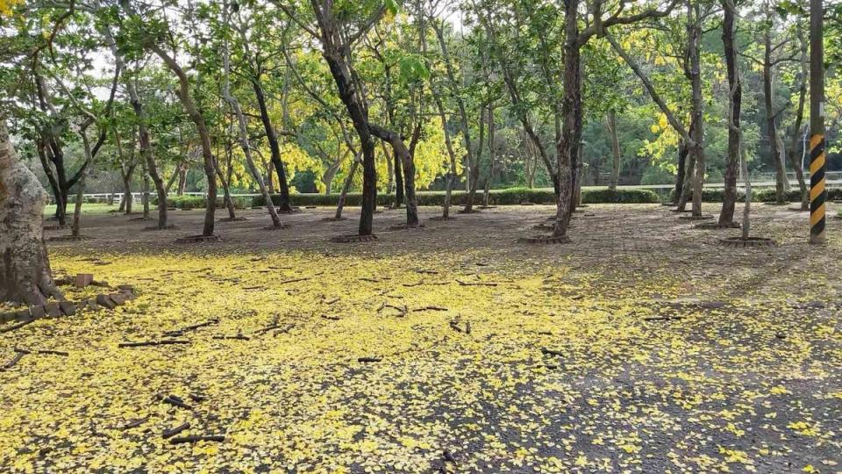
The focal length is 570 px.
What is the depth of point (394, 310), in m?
5.754
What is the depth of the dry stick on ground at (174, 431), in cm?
301.8
